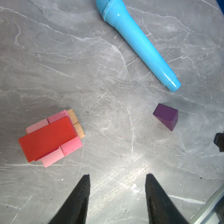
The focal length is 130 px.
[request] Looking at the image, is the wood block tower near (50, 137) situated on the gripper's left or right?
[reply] Left
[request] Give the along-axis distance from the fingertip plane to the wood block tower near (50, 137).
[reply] 66 mm
